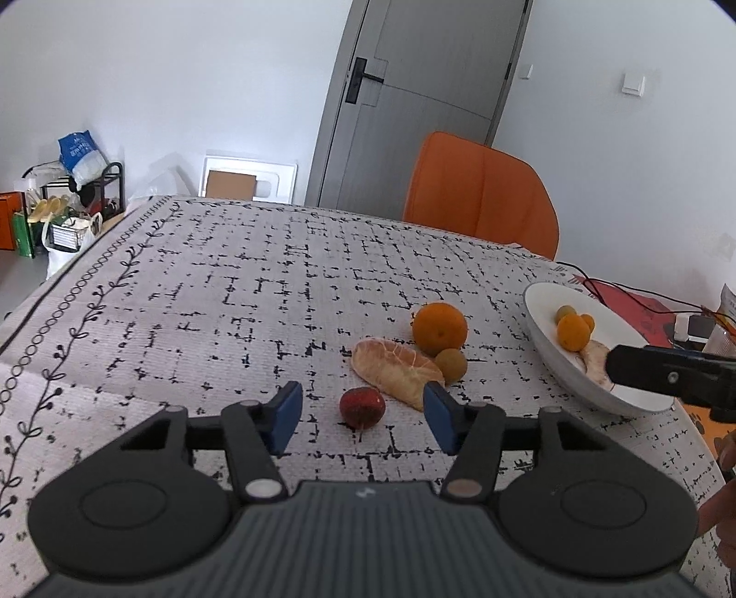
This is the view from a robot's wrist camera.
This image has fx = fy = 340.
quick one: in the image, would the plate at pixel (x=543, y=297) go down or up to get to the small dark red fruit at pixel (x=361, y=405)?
down
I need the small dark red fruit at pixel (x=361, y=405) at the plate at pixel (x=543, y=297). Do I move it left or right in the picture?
right
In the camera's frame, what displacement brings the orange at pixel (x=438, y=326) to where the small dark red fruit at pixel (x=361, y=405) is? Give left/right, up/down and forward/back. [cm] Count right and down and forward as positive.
-5.7, 4.0, -6.8
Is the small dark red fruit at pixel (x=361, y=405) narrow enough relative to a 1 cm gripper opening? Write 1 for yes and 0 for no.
0
